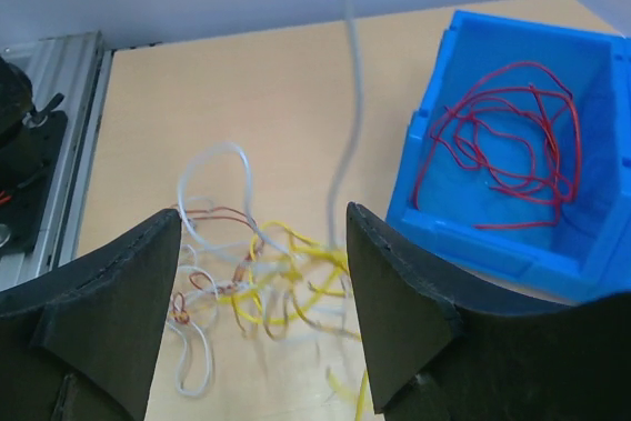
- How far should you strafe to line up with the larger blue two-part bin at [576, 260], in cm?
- right 22.0 centimetres
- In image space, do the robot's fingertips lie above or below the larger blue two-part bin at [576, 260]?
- above
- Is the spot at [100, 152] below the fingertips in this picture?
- no
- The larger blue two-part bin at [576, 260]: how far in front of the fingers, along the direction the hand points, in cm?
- roughly 6.2 centimetres
